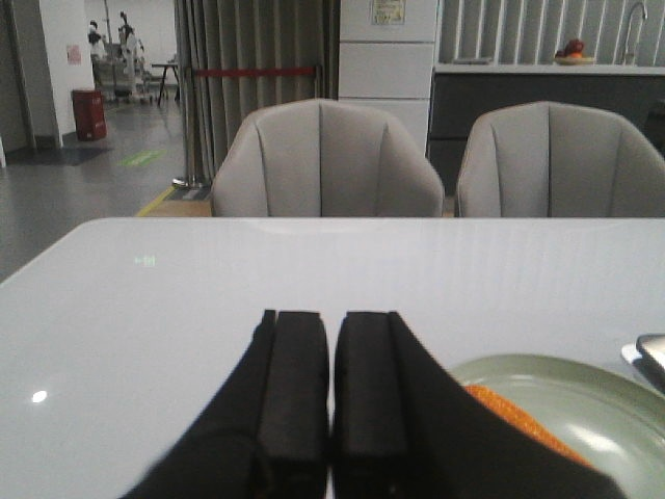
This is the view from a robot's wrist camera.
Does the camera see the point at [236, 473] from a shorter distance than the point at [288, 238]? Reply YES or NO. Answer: YES
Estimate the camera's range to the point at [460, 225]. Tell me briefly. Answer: Roughly 34 inches from the viewpoint.
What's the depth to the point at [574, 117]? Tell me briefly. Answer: The camera is 47 inches from the point at [574, 117].
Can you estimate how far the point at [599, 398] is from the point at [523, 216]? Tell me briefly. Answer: Approximately 33 inches.
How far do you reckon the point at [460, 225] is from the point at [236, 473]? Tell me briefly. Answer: Estimated: 33 inches.
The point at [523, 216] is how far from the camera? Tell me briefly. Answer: Depth: 47 inches.
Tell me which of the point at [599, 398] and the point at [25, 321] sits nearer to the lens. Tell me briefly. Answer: The point at [599, 398], by the look of it.
